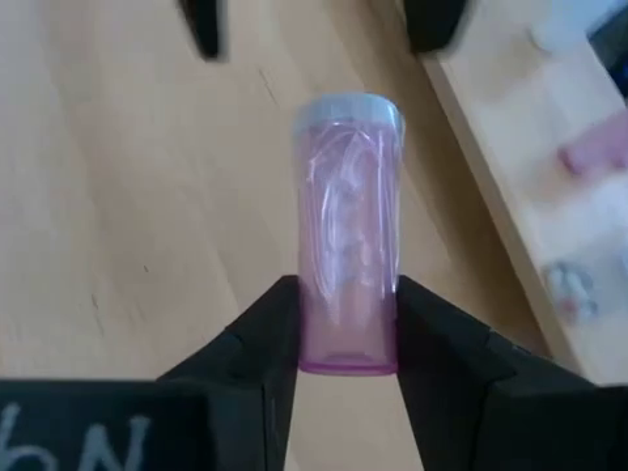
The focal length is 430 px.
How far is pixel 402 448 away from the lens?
0.675 ft

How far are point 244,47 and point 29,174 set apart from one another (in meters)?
0.150

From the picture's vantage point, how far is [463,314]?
86 mm

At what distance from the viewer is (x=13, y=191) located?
6.99 inches

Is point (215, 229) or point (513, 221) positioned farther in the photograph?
point (513, 221)

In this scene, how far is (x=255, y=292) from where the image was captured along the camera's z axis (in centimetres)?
20.6

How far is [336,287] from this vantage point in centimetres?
9.2

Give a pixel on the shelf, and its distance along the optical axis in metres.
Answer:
[510,196], 0.244 metres

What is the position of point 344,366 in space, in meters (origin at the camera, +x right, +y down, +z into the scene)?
(0.006, 0.028, 0.089)

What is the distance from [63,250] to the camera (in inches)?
6.96

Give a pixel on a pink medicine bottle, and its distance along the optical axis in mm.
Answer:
(346, 236), 93 mm

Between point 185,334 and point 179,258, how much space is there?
0.035 m

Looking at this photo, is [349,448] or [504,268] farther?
[504,268]

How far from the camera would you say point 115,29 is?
0.233 metres

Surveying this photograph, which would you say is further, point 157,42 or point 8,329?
point 157,42

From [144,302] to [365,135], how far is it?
13.3cm

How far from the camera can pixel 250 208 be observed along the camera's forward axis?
22.3 centimetres

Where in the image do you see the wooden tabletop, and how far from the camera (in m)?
(52, 170), 0.188 m

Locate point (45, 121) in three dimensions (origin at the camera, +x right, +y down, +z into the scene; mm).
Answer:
(-128, -54, 196)

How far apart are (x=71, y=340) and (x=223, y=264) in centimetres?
7.1
